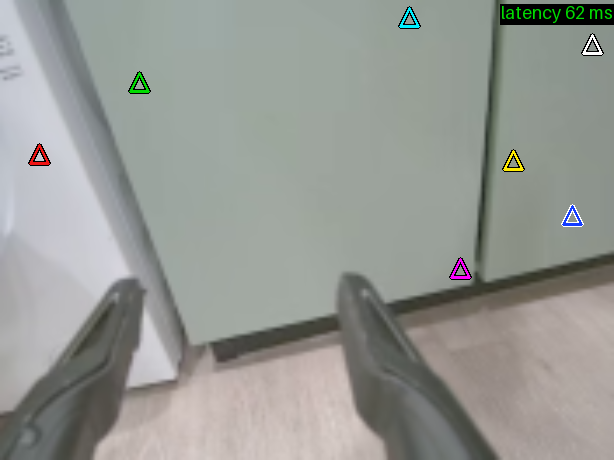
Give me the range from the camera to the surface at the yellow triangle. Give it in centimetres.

60.5

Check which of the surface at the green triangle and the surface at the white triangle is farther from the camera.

surface at the white triangle

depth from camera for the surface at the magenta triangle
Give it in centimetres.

68.7

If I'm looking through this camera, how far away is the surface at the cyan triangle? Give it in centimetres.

48.1

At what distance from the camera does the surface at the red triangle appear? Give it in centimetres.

45.6

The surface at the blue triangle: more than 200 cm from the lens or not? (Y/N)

N

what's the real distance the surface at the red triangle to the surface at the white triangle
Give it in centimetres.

60.0

